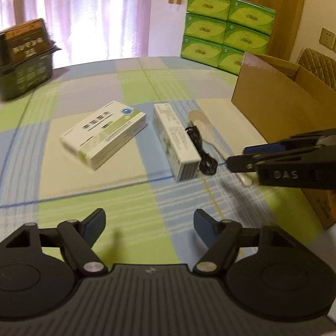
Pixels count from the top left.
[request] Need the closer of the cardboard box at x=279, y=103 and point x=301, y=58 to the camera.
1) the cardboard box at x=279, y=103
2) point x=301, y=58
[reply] 1
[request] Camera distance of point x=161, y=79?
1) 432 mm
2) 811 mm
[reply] 1
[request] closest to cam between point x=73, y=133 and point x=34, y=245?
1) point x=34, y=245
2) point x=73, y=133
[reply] 1
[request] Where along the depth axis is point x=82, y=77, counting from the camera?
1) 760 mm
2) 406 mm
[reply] 2
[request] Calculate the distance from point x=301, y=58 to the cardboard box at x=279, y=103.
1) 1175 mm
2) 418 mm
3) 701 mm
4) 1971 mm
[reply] 3
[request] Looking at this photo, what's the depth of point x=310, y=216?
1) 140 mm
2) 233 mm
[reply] 2
